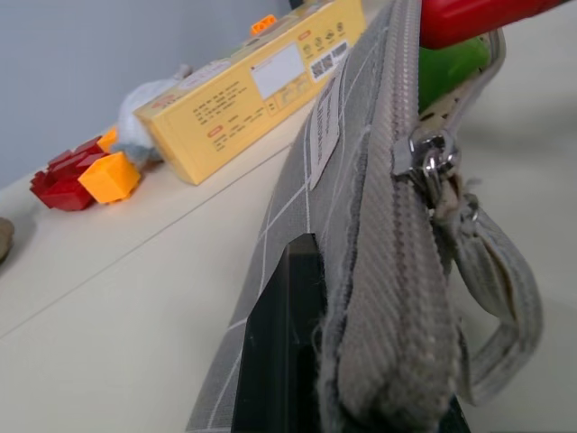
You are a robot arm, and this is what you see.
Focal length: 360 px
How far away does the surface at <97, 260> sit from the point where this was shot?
0.254 m
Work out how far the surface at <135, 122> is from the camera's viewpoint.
0.311 m
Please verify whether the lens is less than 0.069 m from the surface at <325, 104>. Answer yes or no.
No
